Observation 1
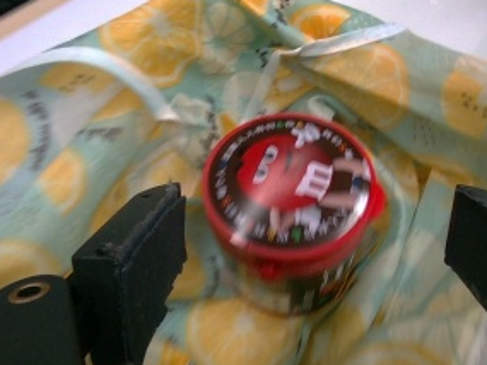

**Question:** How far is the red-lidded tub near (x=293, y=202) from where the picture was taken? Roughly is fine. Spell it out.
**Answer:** one hundred twenty-seven millimetres

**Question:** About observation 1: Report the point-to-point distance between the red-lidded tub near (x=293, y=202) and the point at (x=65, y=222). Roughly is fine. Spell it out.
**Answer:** eighty-seven millimetres

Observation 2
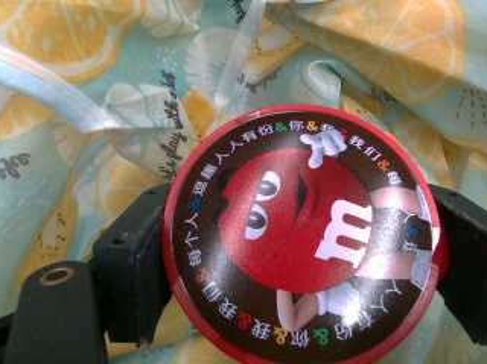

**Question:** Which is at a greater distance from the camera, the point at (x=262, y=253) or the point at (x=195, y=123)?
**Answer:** the point at (x=195, y=123)

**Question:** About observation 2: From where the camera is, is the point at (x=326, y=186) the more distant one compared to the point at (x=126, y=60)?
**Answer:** nope

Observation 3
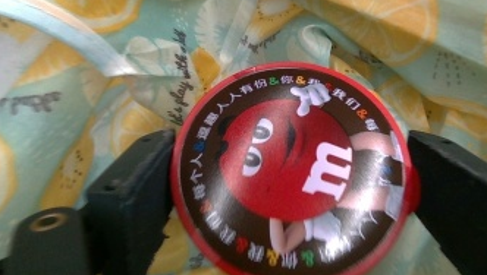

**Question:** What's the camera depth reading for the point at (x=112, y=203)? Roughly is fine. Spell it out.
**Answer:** sixty-four millimetres

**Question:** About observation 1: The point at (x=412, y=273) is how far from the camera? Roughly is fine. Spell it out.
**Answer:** one hundred fifty-nine millimetres

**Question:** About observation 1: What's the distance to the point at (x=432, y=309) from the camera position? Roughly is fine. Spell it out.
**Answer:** one hundred twenty-three millimetres

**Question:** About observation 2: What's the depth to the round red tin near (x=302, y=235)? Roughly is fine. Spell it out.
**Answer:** sixty-nine millimetres

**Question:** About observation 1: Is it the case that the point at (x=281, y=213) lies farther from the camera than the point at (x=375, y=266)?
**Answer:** nope

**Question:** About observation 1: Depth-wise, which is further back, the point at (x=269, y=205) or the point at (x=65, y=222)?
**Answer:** the point at (x=65, y=222)

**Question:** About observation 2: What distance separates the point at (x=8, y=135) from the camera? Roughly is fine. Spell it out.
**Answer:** eighty-seven millimetres

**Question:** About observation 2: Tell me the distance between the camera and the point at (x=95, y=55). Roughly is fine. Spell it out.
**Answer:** ninety-one millimetres

